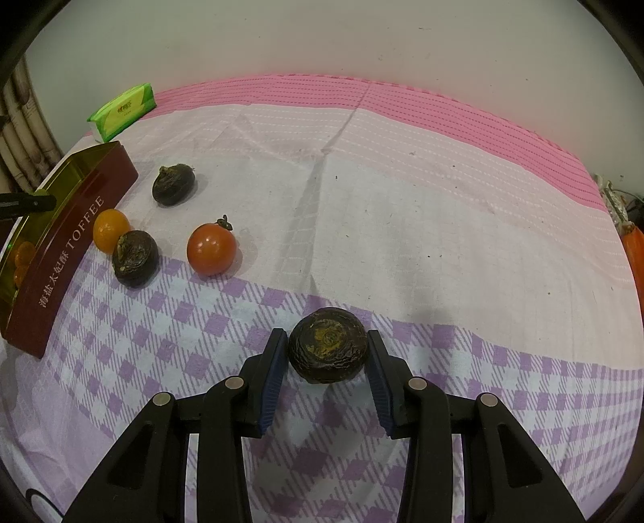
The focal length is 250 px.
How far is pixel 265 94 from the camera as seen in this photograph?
294mm

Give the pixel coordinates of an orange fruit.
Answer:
(110, 230)

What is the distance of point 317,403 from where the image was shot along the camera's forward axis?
0.365 ft

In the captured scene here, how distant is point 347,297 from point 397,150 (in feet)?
0.537

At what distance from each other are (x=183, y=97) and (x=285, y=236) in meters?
0.436

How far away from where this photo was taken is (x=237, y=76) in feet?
1.171

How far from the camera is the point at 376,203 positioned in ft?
0.575

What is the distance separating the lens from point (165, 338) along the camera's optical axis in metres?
0.125

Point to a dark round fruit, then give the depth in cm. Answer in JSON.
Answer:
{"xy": [327, 350], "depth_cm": 10.3}

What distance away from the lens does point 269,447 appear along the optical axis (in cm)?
9.9

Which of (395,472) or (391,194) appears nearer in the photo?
(395,472)

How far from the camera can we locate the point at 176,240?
6.35 inches

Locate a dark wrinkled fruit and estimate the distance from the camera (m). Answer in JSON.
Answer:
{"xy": [135, 258], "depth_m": 0.131}

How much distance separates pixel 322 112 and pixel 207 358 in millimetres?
282

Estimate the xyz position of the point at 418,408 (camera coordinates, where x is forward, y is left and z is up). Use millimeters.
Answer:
(67, -31, -44)

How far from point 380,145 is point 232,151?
0.146 meters

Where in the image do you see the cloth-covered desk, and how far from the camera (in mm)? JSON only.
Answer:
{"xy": [402, 209], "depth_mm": 173}

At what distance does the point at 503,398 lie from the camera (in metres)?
0.106

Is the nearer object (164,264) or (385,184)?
(164,264)

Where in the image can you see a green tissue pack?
(123, 110)

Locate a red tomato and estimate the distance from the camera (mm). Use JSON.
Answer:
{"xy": [211, 249], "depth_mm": 129}

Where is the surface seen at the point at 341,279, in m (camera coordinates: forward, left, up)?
(0.144, -0.010, -0.004)

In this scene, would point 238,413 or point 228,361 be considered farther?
point 228,361
